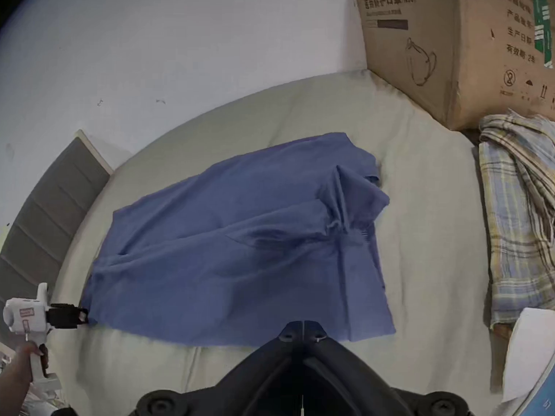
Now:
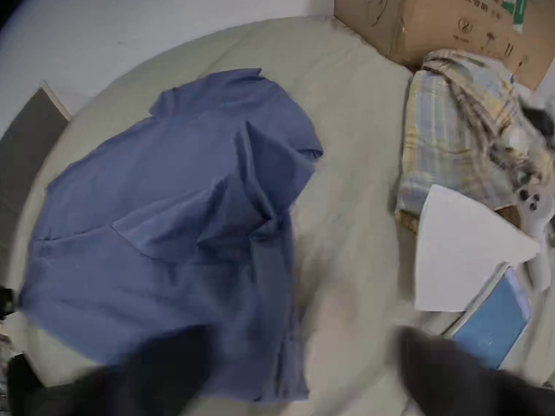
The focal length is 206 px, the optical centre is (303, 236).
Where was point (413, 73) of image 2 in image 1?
[474, 144]
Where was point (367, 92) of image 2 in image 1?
[446, 182]
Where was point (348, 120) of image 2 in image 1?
[440, 226]
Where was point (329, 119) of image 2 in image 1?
[424, 227]
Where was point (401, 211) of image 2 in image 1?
[496, 324]
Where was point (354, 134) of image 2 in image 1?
[450, 245]
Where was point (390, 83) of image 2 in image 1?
[460, 164]
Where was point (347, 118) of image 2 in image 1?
[439, 223]
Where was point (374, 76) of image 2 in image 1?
[444, 157]
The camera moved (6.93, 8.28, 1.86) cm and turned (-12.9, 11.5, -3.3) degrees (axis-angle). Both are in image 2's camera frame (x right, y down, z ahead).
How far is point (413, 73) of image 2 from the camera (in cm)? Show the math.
Match in image 1: (474, 144)
Lens distortion: too large to triangulate
Depth by eye ≈ 27.8 cm
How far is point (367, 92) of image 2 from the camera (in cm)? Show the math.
Match in image 1: (446, 182)
Lens distortion: too large to triangulate
Depth by eye ≈ 24.0 cm
